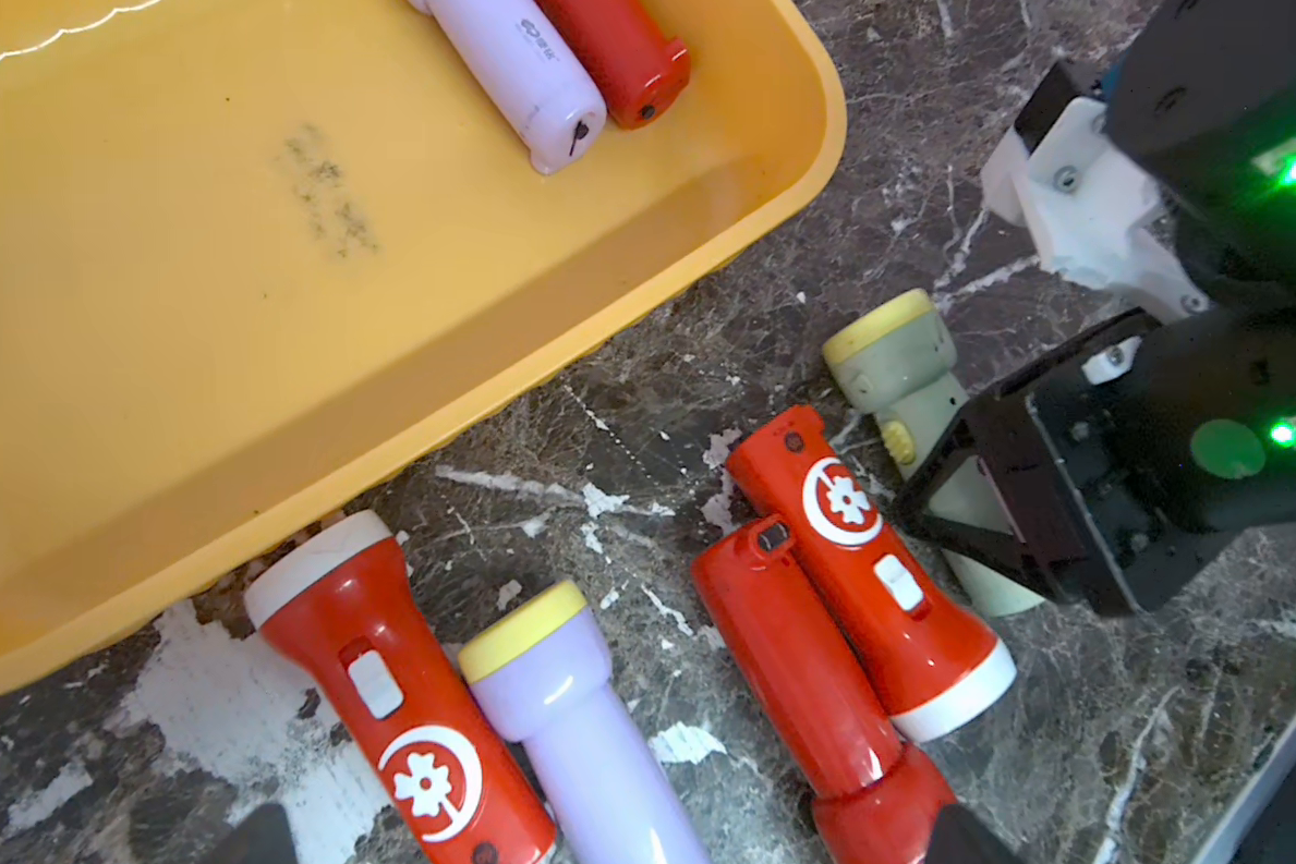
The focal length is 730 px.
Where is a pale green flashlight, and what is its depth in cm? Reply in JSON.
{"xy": [895, 365], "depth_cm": 28.8}
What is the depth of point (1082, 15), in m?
0.410
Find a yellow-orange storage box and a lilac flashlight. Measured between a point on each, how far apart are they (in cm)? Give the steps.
Yellow-orange storage box: at (820, 114), depth ≈ 26.9 cm
Lilac flashlight: at (606, 796), depth ≈ 22.7 cm
Offset in the image plane ≈ 22.8 cm
Depth offset = 26.9 - 22.7 = 4.2 cm
Straight-line distance = √(offset in the image plane² + depth offset²) = √(22.8² + 4.2²) = 23.2 cm
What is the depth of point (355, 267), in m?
0.290
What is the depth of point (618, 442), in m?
0.293
